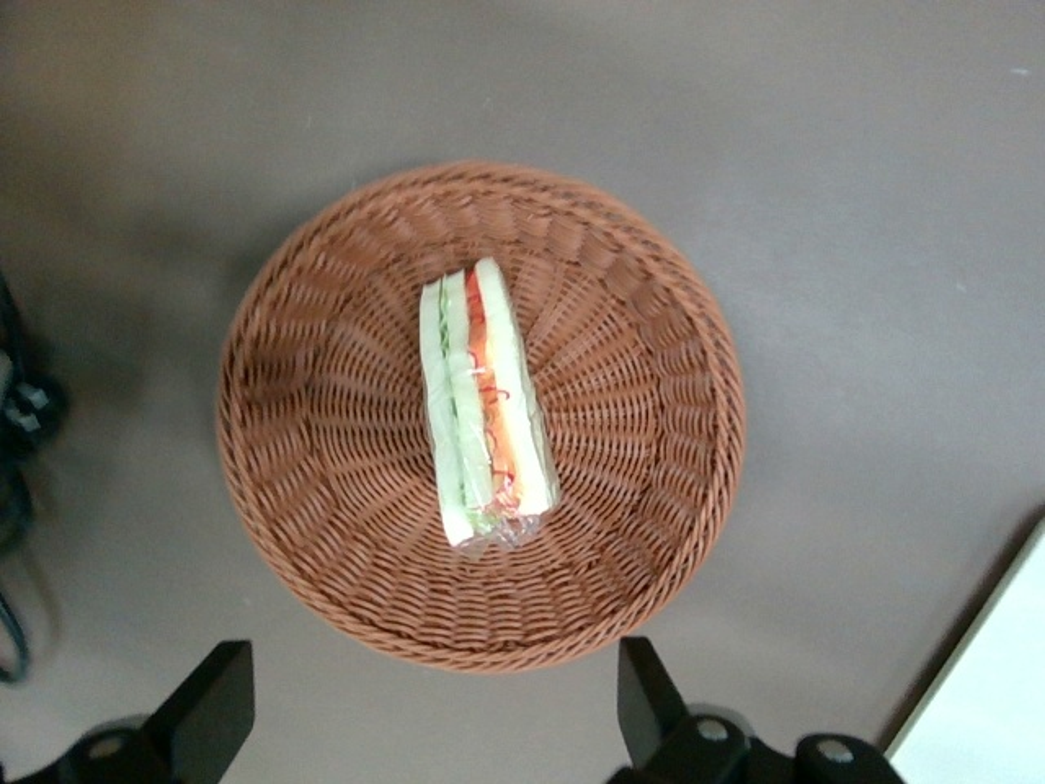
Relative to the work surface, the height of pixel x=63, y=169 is 0.000 m.
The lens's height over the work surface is 0.390 m.
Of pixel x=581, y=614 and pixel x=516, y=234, pixel x=516, y=234 is lower.
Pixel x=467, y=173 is 0.053 m above the work surface.
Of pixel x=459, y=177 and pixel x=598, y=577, pixel x=598, y=577 is lower.
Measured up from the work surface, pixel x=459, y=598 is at 0.021 m.
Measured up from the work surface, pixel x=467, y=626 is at 0.038 m.
